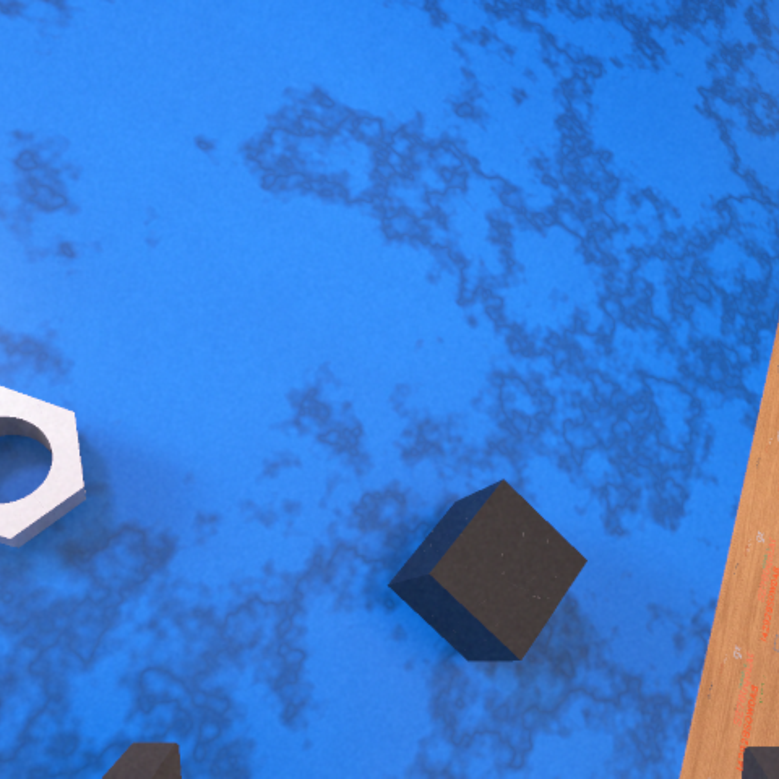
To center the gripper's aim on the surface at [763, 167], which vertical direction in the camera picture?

Up.

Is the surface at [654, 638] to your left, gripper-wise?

No.

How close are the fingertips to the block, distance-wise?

10.5 cm.

